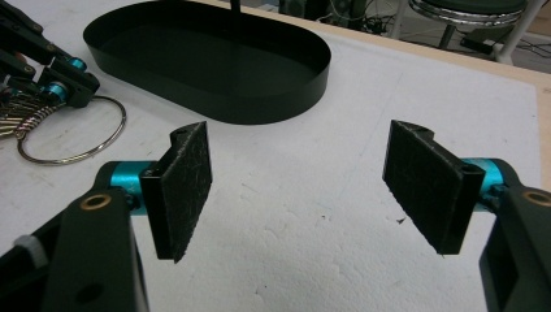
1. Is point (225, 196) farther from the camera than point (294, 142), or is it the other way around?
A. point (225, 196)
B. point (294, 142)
B.
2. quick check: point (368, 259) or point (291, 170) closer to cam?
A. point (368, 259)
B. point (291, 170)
A.
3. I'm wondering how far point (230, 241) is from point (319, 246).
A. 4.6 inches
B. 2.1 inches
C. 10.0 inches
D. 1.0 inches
B.
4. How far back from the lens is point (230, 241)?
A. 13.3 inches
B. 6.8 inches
B.
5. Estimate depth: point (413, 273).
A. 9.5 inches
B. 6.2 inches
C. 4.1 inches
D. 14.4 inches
B.
